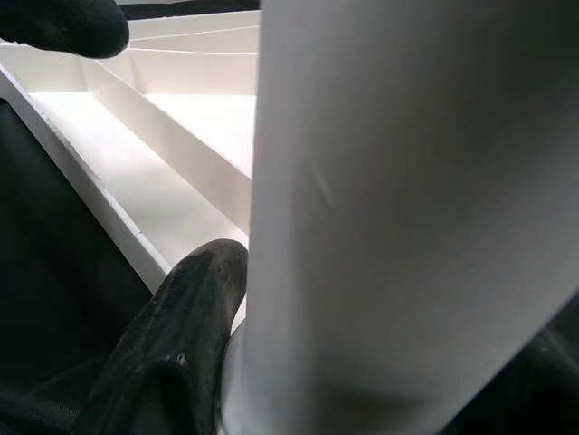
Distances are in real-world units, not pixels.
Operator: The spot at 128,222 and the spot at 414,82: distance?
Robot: I get 13.0 centimetres.
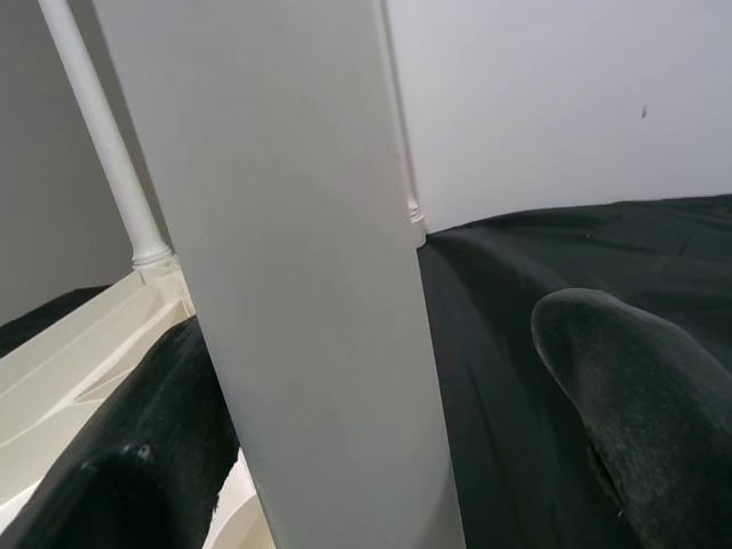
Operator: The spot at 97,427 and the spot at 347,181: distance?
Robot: I get 4.6 centimetres.
